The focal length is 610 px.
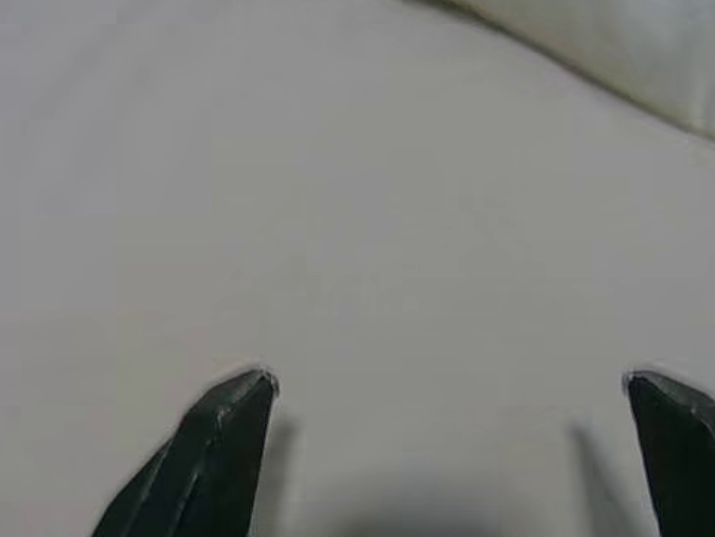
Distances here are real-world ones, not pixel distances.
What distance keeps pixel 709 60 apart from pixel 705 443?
21.5 centimetres

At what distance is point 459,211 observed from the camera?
0.236 m

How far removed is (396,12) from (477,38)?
0.047 m

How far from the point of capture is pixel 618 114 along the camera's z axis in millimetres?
272

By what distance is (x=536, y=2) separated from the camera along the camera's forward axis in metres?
0.273

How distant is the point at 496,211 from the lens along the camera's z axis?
0.778 feet

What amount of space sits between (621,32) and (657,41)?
0.051 ft

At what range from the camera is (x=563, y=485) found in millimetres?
151

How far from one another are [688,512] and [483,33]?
0.940ft

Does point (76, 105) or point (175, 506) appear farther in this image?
point (76, 105)

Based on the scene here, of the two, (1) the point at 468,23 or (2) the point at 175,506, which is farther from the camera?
(1) the point at 468,23

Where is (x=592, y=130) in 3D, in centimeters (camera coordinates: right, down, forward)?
(10.7, -6.3, 27.1)

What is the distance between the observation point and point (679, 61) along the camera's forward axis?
243 mm

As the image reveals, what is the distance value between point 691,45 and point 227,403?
0.245 meters

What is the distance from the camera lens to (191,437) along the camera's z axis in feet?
0.268

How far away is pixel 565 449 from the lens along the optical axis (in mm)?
157

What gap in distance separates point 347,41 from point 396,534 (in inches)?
9.88

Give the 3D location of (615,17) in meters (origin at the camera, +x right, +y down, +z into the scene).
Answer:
(0.112, -0.109, 0.255)

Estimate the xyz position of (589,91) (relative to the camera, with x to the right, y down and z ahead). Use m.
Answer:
(0.110, -0.084, 0.281)

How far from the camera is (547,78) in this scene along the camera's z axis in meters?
0.289
